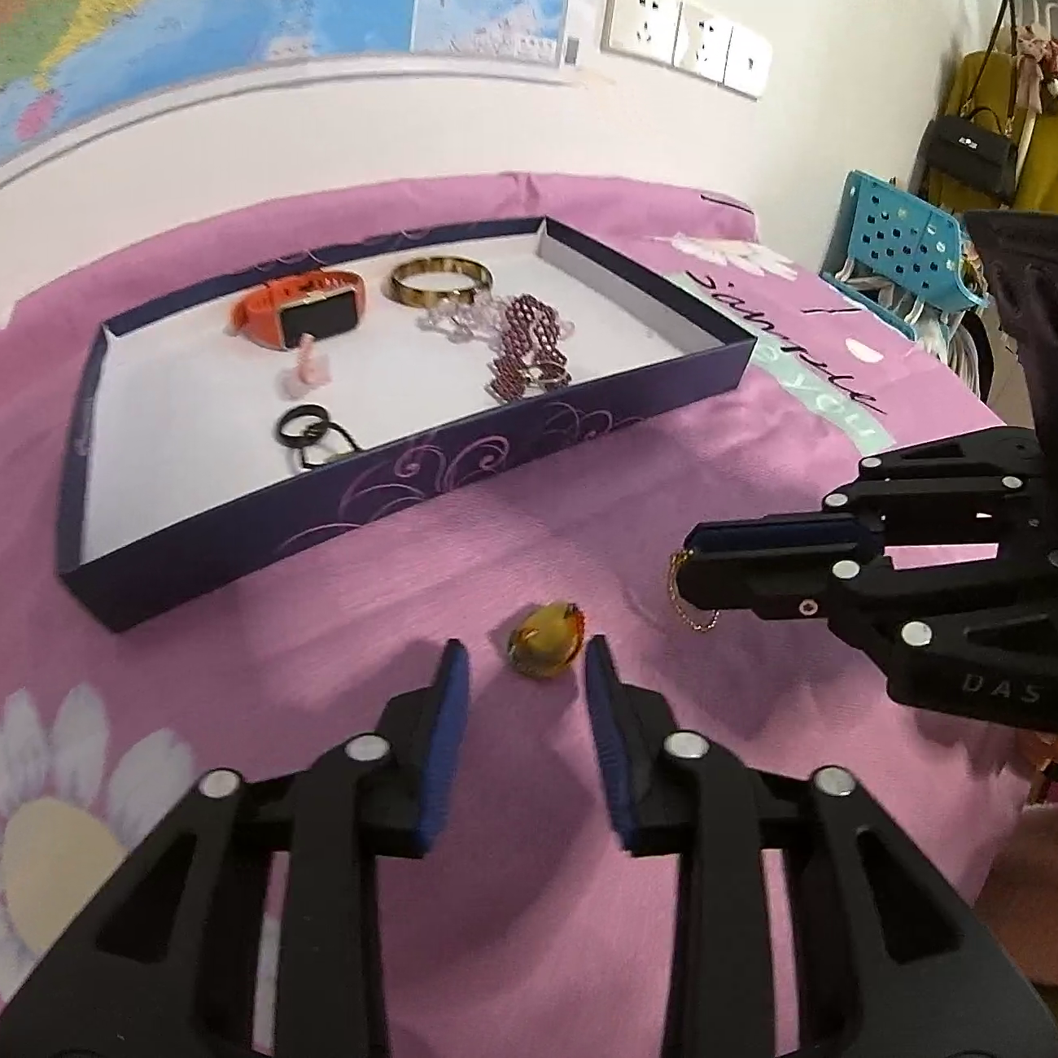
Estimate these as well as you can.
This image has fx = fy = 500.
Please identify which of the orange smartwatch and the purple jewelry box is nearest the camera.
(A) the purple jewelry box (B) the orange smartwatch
(A)
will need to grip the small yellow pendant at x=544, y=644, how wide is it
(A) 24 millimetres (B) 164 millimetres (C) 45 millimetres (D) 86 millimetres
(A)
